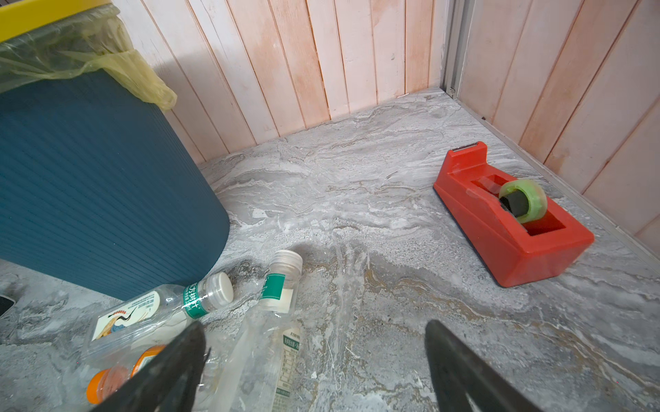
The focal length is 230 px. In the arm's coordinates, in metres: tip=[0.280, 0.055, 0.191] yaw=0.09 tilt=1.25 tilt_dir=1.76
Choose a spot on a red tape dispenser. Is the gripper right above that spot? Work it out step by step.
Red tape dispenser: at (528, 239)
Going straight down, the gripper lands at: (366, 392)
Offset right in the image ≈ 0.164 m
Offset up in the image ≈ 0.088 m
Image right, in the arm's axes = (cos(yaw), sin(yaw)) = (cos(0.09), sin(0.09)) = (0.996, 0.090)
Image up, in the arm's axes = (-sin(yaw), cos(yaw)) = (-0.090, 0.996)
Move = offset right × image right + offset up × image up = 0.164 × (0.996, 0.090) + 0.088 × (-0.090, 0.996) = (0.155, 0.102) m
Target = tip + move = (0.280, 0.055) + (0.155, 0.102) = (0.435, 0.157) m
Length of the move = √(0.155² + 0.102²) = 0.186 m
Lined up (within 0.02 m)? 0.186 ≥ 0.02, so no
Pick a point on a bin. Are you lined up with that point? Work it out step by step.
Bin: at (113, 215)
Going straight down, the gripper lands at: (366, 392)
Offset right in the image ≈ -0.214 m
Offset up in the image ≈ 0.127 m
Image right, in the arm's axes = (cos(yaw), sin(yaw)) = (cos(0.09), sin(0.09)) = (0.996, 0.090)
Image up, in the arm's axes = (-sin(yaw), cos(yaw)) = (-0.090, 0.996)
Move = offset right × image right + offset up × image up = -0.214 × (0.996, 0.090) + 0.127 × (-0.090, 0.996) = (-0.225, 0.107) m
Target = tip + move = (0.280, 0.055) + (-0.225, 0.107) = (0.055, 0.162) m
Length of the move = √((-0.225)² + 0.107²) = 0.249 m
Lined up (within 0.02 m)? 0.249 ≥ 0.02, so no
